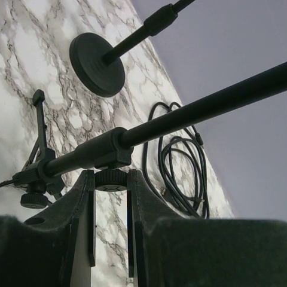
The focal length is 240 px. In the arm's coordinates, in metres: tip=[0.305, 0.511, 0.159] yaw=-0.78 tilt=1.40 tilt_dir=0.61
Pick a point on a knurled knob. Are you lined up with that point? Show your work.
Knurled knob: at (111, 180)
Going straight down, the gripper lands at: (18, 207)
Error right in the image ≈ -0.012 m, ignoring height (the point only appears right of the landing spot because of the viewpoint)
Error up in the image ≈ -0.008 m, ignoring height (the point only appears above the landing spot because of the viewpoint)
Image right, in the arm's axes = (cos(yaw), sin(yaw)) = (cos(-0.78), sin(-0.78)) = (0.711, -0.703)
Image up, in the arm's axes = (-sin(yaw), cos(yaw)) = (0.703, 0.711)
Move = error right · image right + error up · image up = -0.012 · (0.711, -0.703) + (-0.008) · (0.703, 0.711) = (-0.014, 0.003) m
Goal = tip + move = (0.305, 0.511) + (-0.014, 0.003) = (0.291, 0.514) m
Length of the move = √((-0.014)² + 0.003²) = 0.014 m
Lined up (within 0.02 m)? 0.014 < 0.02, so yes
